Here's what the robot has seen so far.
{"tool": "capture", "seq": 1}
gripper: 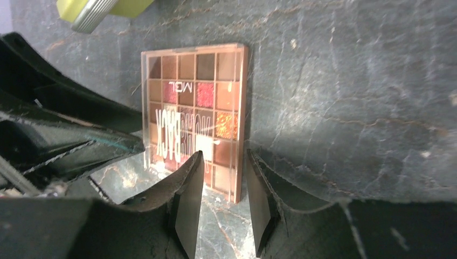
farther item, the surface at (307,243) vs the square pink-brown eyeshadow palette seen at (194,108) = The square pink-brown eyeshadow palette seen at (194,108)
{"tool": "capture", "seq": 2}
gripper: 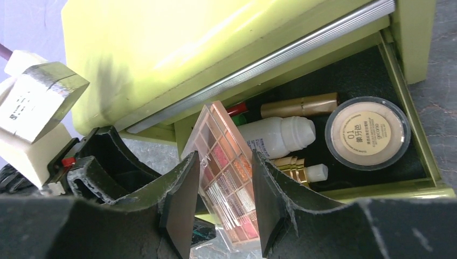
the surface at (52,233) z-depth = 3.1 cm
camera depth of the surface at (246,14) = 11.1 cm
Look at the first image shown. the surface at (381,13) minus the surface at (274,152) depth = -4.2 cm
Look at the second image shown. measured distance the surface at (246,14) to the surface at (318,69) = 16.4 cm
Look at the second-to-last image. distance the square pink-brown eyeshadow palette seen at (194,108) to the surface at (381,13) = 12.3 cm
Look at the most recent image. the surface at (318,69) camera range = 24.9 cm
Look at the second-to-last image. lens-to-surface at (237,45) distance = 14.6 cm
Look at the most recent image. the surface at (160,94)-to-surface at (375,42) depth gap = 3.0 cm
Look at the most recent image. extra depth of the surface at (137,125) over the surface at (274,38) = 11.4 cm
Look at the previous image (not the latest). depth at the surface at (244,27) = 14.4 cm
